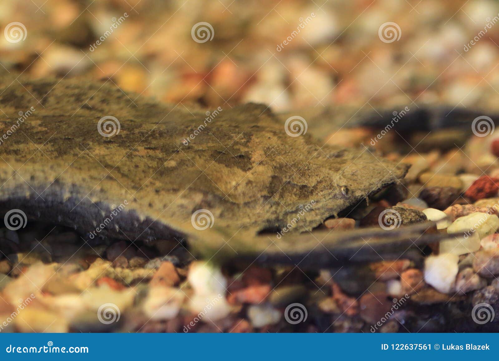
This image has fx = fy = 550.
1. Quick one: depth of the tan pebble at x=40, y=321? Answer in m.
0.118 m
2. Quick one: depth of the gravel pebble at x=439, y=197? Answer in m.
0.148 m
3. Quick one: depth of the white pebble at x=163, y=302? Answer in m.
0.121 m
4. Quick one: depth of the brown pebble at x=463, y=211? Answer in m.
0.140 m
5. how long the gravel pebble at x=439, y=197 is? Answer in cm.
1.1 cm
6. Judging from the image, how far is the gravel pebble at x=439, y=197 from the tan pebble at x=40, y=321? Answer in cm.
10.4 cm
